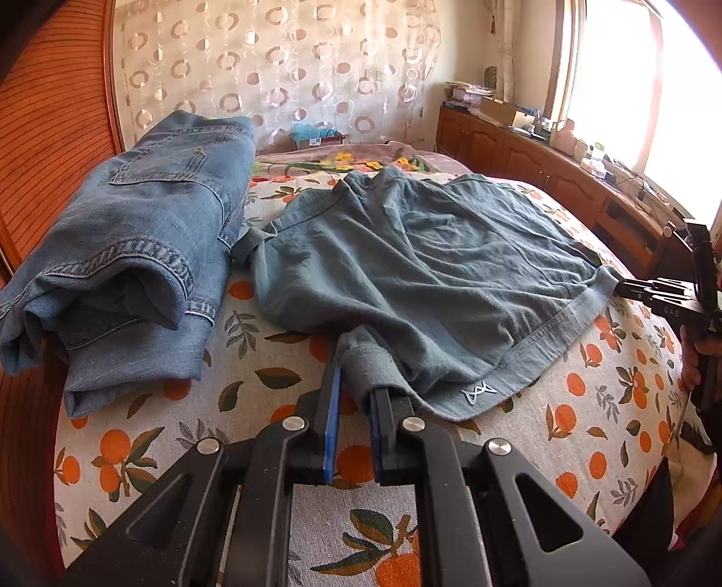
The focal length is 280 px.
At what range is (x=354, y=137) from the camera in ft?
5.923

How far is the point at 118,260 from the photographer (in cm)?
9.0

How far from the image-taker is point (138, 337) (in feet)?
0.382

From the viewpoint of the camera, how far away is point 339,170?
101.8 centimetres

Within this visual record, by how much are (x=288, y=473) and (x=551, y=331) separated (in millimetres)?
208

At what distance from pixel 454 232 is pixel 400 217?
0.056 meters

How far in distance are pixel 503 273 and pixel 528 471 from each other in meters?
0.201

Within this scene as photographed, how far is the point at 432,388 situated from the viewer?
0.148 m

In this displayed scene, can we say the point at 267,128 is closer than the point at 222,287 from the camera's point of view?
No

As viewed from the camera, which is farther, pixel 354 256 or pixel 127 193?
pixel 354 256

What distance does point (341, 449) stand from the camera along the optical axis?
129mm

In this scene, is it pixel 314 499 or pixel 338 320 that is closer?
pixel 314 499

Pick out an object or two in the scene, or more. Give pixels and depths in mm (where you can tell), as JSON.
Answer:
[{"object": "small white logo", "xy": [479, 390], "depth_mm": 147}, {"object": "wooden cabinet", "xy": [533, 158], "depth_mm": 1215}, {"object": "wooden headboard", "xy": [54, 135]}, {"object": "bright window", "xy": [613, 76]}, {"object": "bed", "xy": [320, 519], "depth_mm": 102}, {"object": "floral blanket", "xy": [325, 160], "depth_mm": 1102}]

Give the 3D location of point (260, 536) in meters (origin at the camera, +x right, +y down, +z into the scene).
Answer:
(-0.019, 0.046, 0.038)

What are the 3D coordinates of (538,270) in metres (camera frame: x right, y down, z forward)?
(0.180, -0.033, 0.230)

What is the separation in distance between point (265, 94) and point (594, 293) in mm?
2029

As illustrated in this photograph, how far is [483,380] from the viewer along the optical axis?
0.498 feet

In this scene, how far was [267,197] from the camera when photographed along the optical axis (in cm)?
30.7
